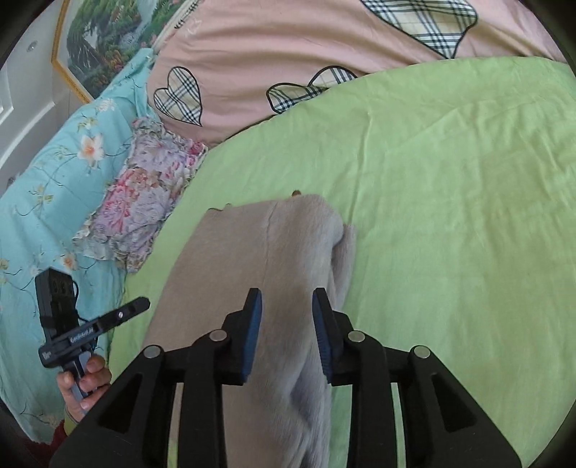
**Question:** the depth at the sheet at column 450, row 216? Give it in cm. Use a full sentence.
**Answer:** The sheet at column 450, row 216 is at a depth of 16 centimetres.

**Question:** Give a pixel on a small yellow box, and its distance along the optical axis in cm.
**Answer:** This image doesn't seem to have a small yellow box in it.

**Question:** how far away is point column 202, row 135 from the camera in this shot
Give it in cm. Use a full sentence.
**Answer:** Point column 202, row 135 lies at roughly 55 centimetres from the camera.

